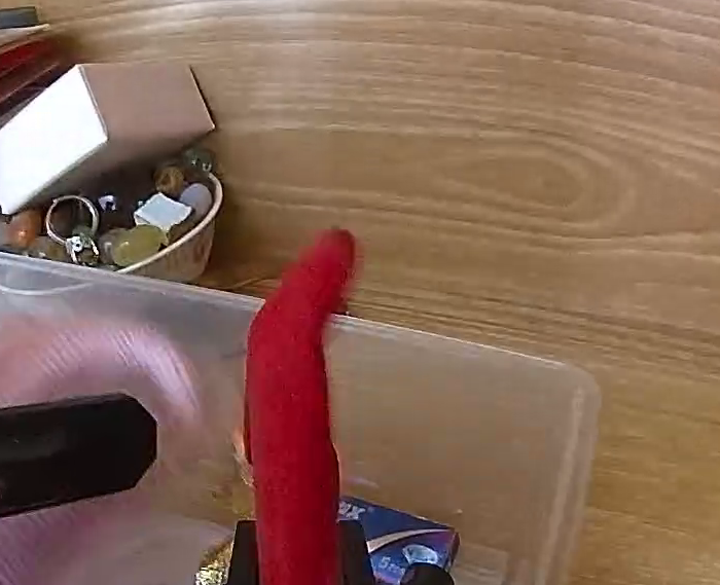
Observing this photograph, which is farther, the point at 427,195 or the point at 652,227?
the point at 427,195

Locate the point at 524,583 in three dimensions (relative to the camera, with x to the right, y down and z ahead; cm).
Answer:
(5.1, 8.4, 17.0)

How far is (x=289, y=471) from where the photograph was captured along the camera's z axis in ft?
0.22

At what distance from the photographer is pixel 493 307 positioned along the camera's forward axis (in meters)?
0.28

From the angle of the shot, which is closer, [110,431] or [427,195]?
[110,431]

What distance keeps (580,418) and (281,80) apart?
19.2 centimetres

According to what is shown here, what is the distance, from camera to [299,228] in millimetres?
295

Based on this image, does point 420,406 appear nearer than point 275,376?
No

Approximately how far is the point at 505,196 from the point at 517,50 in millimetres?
62

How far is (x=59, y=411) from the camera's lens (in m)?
0.10

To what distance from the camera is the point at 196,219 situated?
24.7cm

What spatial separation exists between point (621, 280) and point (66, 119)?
0.23 m

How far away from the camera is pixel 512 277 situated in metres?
0.28

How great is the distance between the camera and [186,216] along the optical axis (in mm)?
240

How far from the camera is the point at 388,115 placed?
0.26 meters

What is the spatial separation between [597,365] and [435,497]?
108mm

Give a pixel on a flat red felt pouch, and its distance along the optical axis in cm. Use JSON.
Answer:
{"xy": [294, 444], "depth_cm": 6.7}

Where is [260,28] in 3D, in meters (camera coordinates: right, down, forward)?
(-0.038, -0.112, 0.249)
